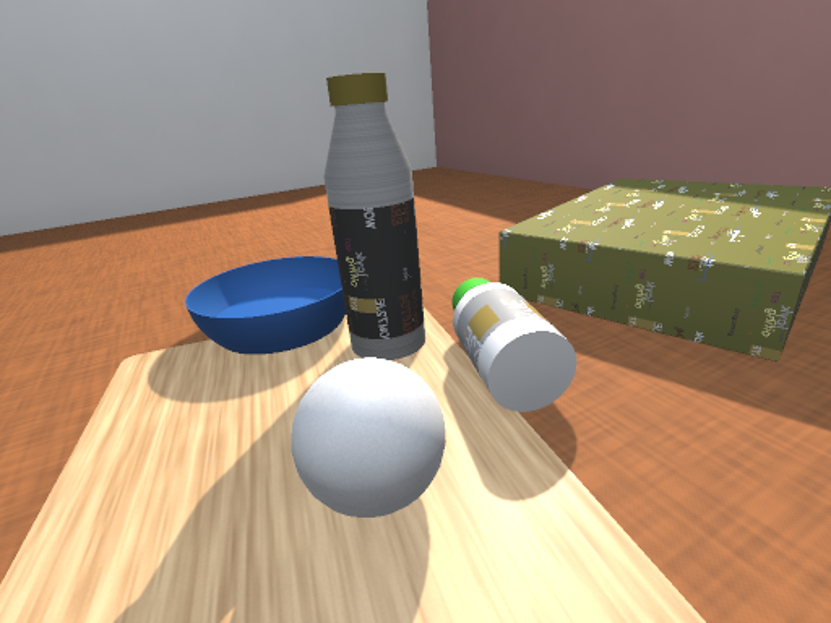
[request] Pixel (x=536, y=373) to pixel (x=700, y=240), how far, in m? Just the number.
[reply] 0.151
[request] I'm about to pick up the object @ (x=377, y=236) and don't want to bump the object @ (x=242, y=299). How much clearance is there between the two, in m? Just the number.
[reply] 0.008
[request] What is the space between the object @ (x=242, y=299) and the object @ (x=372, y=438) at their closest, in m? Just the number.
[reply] 0.098
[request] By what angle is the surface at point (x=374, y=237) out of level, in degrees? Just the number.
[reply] 90
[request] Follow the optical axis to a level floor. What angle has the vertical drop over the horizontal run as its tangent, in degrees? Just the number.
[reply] 25
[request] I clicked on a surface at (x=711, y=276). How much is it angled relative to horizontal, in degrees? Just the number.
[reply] 90
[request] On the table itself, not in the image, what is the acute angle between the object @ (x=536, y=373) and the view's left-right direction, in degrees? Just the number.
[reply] 79
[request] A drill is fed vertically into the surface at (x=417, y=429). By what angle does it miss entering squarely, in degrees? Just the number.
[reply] 62
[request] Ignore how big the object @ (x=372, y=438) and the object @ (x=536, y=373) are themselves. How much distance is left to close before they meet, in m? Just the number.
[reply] 0.035
